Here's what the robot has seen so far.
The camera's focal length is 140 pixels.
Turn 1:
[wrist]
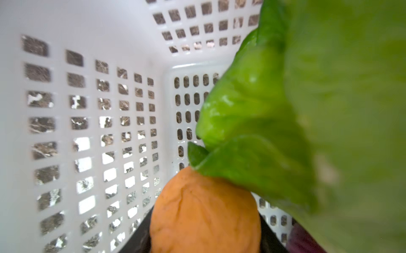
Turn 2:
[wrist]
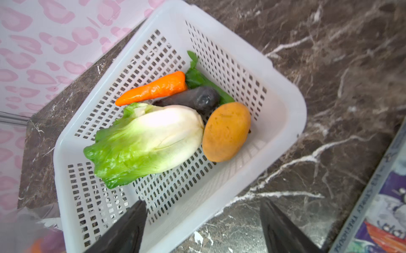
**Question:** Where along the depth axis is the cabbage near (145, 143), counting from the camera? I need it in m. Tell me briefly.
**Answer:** Estimated at 0.200 m.

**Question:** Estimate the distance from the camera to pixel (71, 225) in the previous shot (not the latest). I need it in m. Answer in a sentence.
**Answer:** I'd say 0.069 m.

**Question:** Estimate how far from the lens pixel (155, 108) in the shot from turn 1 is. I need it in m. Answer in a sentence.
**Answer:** It's 0.130 m away.

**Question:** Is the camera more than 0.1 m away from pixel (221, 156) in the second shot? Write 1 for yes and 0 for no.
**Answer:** 1

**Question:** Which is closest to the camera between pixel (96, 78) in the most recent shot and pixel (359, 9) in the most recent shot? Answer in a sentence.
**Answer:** Pixel (359, 9) in the most recent shot is in front.

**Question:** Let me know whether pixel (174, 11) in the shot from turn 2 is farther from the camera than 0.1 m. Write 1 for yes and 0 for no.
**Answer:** 1

